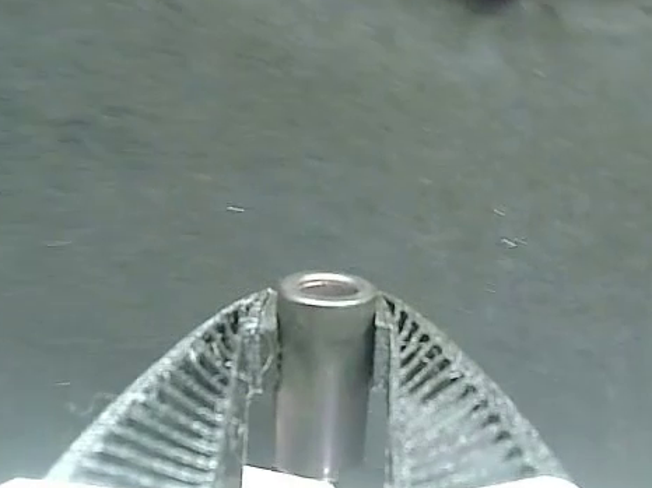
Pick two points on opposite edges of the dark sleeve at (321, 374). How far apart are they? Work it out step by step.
Physical size ≈ 4.1 cm
Edges: (313, 477), (330, 273)
Apparent size = √((330 - 313)² + (477 - 273)²) = 205 px
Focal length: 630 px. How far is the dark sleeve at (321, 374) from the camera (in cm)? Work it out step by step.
Distance from the camera = focal length × physical size / apparent size = 630 × 4.1 / 205 = 12.6 cm
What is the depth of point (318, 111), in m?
0.259
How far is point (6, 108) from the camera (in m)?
0.243
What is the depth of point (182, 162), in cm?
25.0
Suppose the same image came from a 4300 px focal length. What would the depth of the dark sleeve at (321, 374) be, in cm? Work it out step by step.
Distance from the camera = focal length × physical size / apparent size = 4300 × 4.1 / 205 = 86.0 cm
